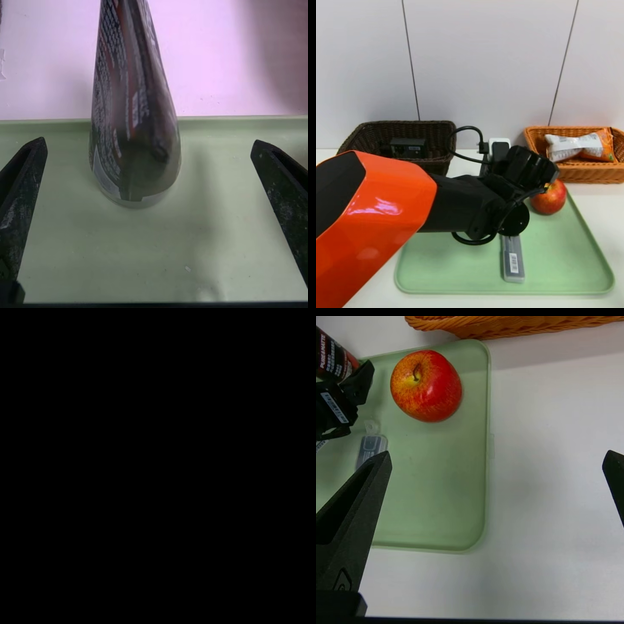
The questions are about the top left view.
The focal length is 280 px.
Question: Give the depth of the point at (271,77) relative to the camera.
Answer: 21.3 centimeters

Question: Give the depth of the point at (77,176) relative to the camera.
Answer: 17.3 centimeters

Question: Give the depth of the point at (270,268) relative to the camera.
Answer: 15.7 centimeters

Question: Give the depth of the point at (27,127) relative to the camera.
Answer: 18.0 centimeters

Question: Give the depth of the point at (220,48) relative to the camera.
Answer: 22.3 centimeters

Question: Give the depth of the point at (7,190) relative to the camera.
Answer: 8.6 centimeters

